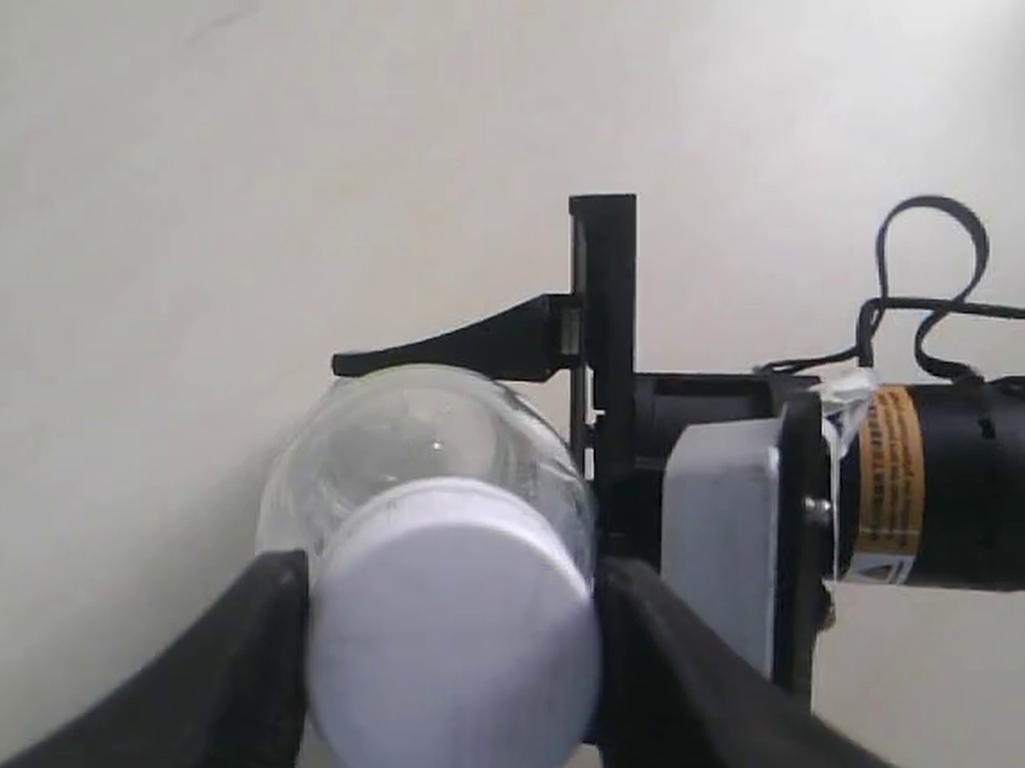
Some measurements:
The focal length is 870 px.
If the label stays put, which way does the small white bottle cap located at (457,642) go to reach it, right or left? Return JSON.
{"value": "right"}
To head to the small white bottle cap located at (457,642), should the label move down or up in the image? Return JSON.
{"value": "down"}
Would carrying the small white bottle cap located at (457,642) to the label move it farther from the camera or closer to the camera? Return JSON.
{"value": "farther"}
